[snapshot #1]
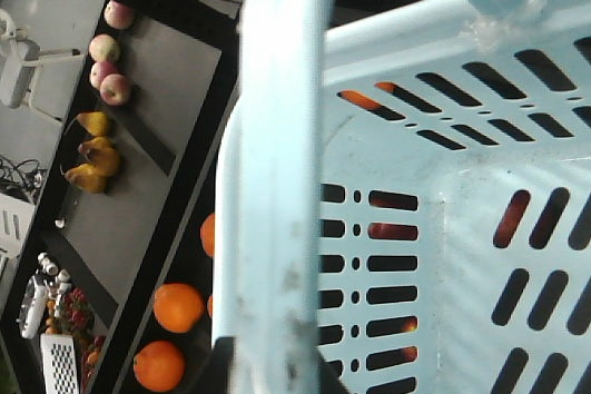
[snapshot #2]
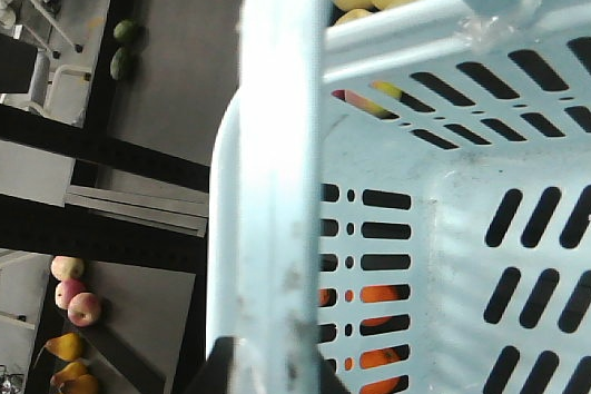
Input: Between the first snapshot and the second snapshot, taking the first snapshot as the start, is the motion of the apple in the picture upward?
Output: no
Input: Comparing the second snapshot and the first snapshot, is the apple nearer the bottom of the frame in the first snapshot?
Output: no
